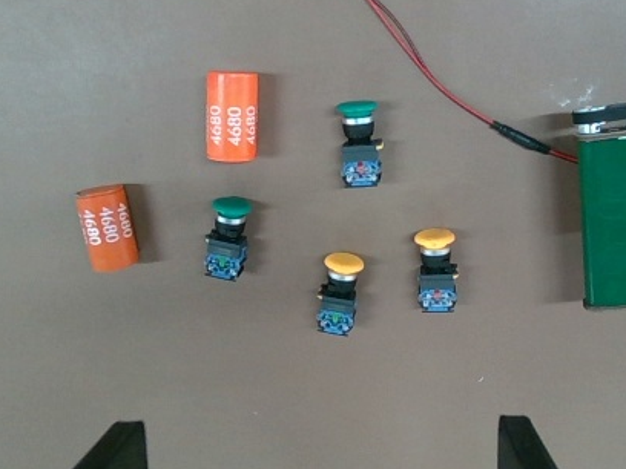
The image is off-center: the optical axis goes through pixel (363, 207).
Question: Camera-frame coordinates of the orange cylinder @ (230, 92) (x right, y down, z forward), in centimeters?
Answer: (-12.0, -10.3, 53.5)

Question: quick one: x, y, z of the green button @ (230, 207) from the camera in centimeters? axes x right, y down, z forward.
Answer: (-12.8, 0.0, 57.4)

